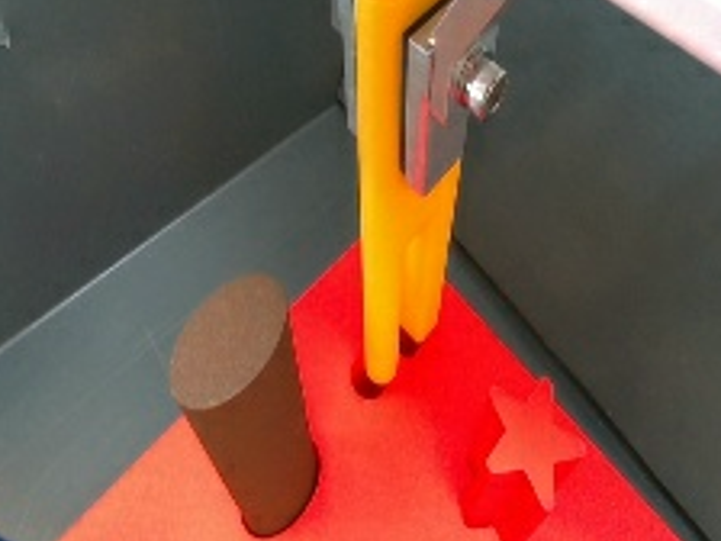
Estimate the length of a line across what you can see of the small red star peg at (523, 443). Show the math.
Actual span ≈ 5.5 cm
Endpoints: (476, 526), (552, 395)
Apparent span = √((552 - 476)² + (526 - 395)²) = 151 px
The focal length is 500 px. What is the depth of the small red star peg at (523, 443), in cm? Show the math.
Depth = focal length · actual span / apparent span = 500 · 5.5 / 151 = 18.2 cm
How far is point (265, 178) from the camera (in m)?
0.352
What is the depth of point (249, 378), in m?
0.126
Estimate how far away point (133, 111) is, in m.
0.292
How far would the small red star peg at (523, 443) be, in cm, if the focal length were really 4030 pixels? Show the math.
Depth = focal length · actual span / apparent span = 4030 · 5.5 / 151 = 146.8 cm
